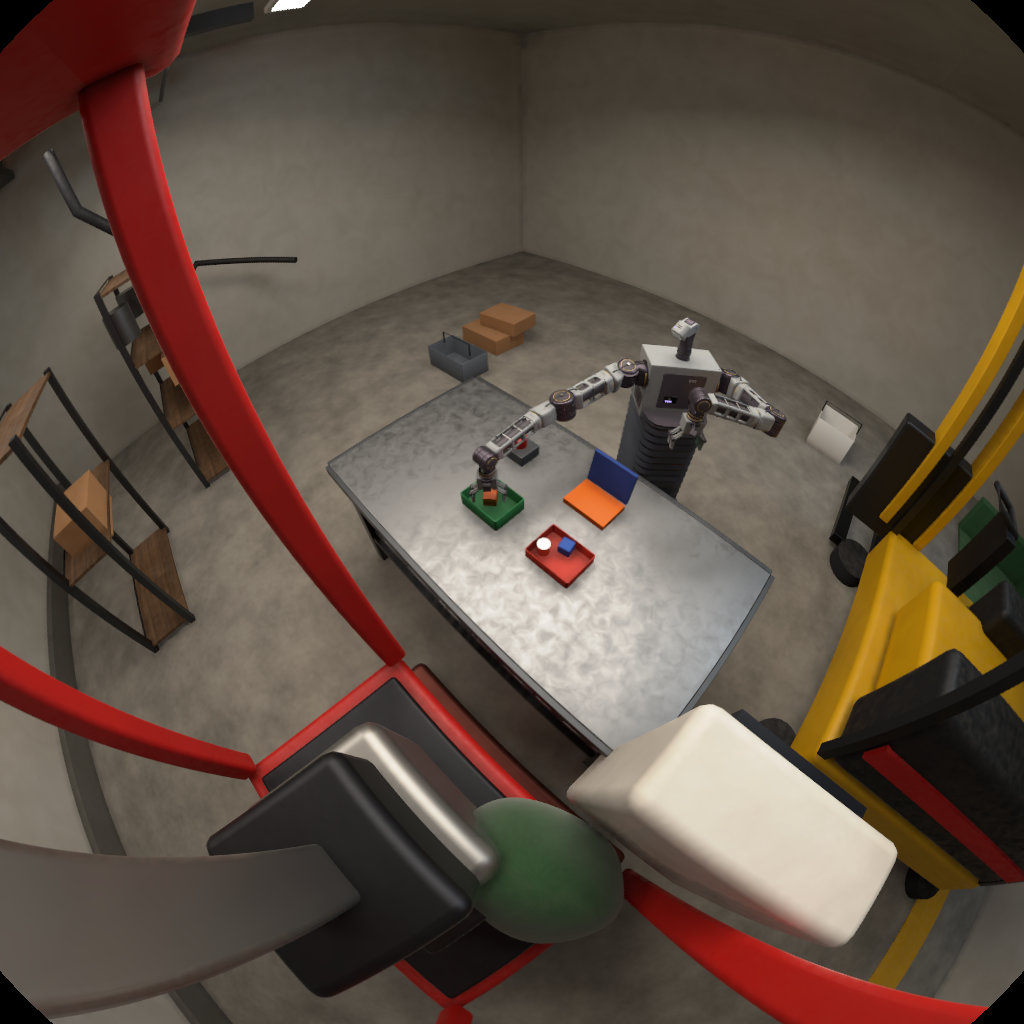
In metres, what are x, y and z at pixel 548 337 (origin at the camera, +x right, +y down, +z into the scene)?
(0.406, -1.942, 4.326)

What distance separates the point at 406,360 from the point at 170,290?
12.979 feet

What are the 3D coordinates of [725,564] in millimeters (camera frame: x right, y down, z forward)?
(892, 219, 1567)

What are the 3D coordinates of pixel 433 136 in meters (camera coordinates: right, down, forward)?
(-1.076, -5.149, 3.963)

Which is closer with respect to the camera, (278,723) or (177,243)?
(177,243)

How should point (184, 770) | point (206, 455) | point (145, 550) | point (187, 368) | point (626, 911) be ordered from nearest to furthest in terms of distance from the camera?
1. point (187, 368)
2. point (626, 911)
3. point (184, 770)
4. point (145, 550)
5. point (206, 455)

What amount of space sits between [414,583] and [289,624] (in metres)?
0.938

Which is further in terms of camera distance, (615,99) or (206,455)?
(615,99)

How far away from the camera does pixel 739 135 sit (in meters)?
2.836

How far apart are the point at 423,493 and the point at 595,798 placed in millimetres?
1407

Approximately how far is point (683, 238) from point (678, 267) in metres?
0.444

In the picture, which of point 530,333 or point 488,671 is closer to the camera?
point 488,671

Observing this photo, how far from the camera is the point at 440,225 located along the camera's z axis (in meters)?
5.090

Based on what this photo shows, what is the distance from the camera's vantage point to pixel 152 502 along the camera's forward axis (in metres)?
2.967

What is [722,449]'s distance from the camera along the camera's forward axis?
10.529ft

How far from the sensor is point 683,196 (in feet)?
12.885

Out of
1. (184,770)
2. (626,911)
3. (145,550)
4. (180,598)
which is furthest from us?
(145,550)

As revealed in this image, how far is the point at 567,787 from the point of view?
1752 mm

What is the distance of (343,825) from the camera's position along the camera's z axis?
0.594m

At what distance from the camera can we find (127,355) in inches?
75.08

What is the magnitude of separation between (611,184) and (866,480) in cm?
515.6

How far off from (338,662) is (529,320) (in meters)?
3.633

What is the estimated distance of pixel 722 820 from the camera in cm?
47.6
